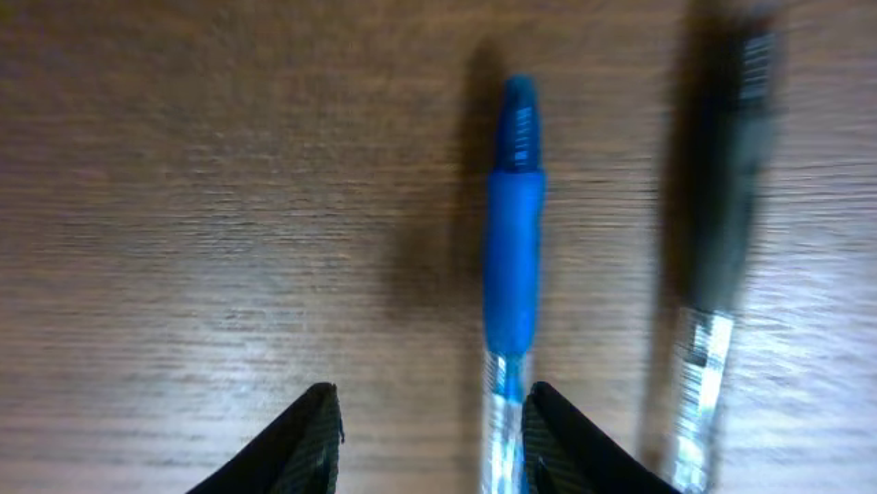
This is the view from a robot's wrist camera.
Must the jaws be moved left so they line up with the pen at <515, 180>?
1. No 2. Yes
1
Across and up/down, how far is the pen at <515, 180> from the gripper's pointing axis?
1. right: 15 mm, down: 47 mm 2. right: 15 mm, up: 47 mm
2
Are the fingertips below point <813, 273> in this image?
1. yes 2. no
1
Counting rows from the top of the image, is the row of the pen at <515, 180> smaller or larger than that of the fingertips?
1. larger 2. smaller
2
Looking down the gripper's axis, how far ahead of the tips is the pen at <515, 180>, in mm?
9 mm
